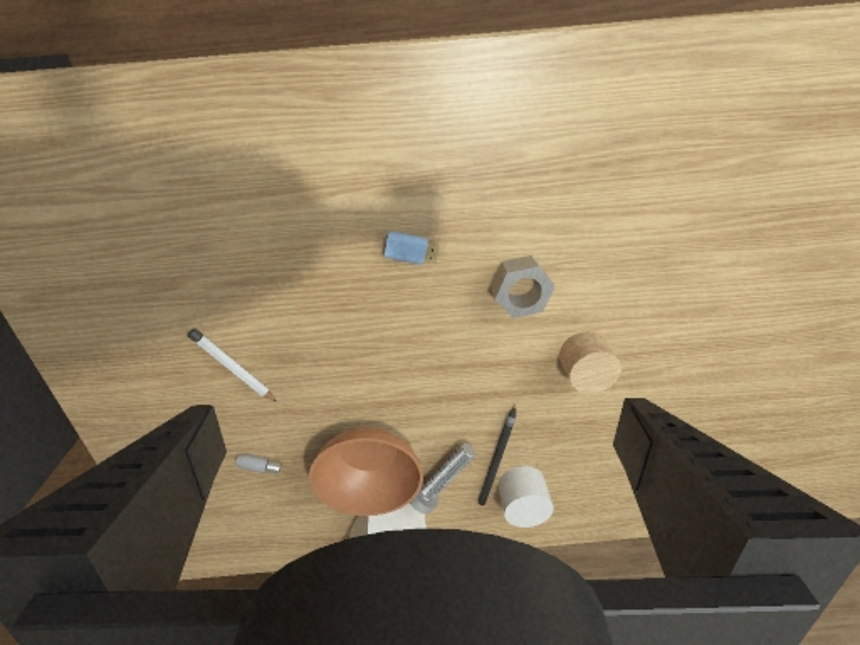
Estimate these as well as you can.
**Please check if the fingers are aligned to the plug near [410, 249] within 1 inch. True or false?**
false

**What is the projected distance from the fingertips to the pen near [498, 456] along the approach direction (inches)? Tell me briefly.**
Something like 9.1 inches.

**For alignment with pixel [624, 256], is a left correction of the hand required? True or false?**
false

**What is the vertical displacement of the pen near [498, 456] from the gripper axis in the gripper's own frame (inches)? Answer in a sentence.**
Nudge it 9.8 inches down.

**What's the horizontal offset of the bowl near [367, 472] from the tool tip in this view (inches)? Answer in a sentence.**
My estimate is 2.1 inches to the left.

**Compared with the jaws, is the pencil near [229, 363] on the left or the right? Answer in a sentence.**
I'd say left.

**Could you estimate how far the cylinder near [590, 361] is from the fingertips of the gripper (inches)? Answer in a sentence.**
I estimate 10.9 inches.

